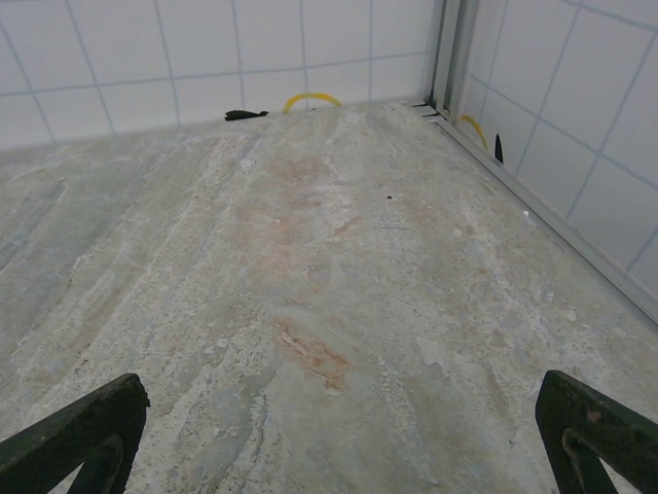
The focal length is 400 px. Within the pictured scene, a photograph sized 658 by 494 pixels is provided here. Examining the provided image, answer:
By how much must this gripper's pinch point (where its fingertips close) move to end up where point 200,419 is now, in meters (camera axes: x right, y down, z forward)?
(-0.063, 0.045, 0.090)

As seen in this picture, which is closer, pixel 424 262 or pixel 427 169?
pixel 424 262

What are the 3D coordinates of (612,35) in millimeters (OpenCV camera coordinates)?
(206, -156, 293)

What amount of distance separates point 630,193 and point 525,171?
0.118 metres

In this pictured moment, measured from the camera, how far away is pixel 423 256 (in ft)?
0.871

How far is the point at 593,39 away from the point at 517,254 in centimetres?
18.9

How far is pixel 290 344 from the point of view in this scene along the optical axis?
8.48 inches

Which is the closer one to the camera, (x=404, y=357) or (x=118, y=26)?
(x=404, y=357)

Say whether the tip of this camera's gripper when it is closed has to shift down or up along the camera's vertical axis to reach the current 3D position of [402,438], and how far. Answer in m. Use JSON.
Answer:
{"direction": "down", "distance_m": 0.050}

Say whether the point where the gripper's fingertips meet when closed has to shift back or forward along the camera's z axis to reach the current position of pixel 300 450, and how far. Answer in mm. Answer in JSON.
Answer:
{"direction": "forward", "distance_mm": 80}

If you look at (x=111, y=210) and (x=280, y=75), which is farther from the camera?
(x=280, y=75)

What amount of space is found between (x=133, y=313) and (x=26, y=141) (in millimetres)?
323

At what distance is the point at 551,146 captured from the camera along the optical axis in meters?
0.371

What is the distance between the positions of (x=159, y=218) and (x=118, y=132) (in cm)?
21.1

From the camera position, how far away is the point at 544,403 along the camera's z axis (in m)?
0.092

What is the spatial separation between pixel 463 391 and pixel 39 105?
1.550ft

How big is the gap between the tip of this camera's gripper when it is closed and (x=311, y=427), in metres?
0.099

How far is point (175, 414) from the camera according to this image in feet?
0.614

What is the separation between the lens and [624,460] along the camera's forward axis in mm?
67

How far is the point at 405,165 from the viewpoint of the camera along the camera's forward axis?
35.3 cm

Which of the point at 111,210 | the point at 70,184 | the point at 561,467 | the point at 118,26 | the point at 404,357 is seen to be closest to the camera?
the point at 561,467

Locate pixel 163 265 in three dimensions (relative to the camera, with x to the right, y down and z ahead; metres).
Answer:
(-0.110, 0.011, 0.262)

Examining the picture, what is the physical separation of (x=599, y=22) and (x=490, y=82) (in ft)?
0.460

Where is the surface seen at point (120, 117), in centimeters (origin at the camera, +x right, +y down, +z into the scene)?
(-23.2, -14.2, 43.6)

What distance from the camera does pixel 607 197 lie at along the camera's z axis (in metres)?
0.324

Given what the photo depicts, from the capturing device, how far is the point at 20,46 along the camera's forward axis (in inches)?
14.65

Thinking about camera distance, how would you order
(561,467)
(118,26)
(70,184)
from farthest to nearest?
(118,26) > (70,184) > (561,467)
